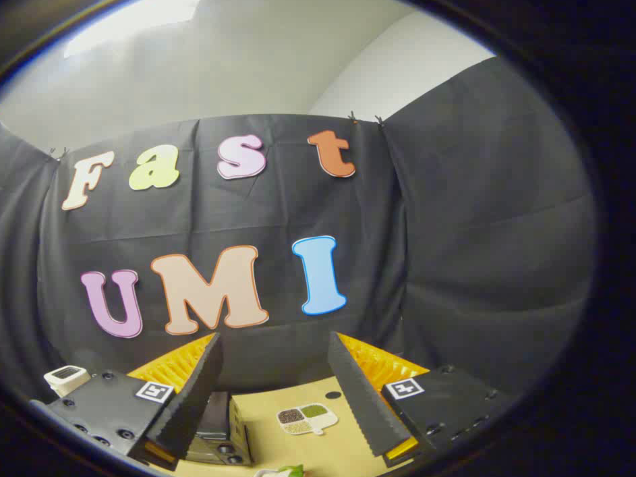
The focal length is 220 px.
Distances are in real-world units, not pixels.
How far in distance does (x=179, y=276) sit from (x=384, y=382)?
0.72 m

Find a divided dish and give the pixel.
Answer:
(307,419)

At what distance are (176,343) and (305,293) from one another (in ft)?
1.68

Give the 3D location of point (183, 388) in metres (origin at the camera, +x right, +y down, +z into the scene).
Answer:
(-0.054, 0.074, 0.059)

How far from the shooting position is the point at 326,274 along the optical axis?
79.7 centimetres

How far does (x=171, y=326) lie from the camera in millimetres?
561

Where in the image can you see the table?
(336,454)

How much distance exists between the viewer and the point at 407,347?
0.86m

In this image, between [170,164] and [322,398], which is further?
[170,164]

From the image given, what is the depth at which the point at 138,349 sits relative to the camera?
49.4 centimetres

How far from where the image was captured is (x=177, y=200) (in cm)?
66.9

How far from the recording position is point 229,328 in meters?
0.64

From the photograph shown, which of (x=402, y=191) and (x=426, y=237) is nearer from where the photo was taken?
(x=426, y=237)

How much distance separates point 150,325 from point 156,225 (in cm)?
41.2

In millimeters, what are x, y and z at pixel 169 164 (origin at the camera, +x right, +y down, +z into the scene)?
(-573, -351, 691)

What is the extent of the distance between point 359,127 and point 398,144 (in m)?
0.24

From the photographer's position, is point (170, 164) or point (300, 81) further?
point (300, 81)

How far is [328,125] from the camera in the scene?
1.02 m

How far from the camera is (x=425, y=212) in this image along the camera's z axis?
2.908ft
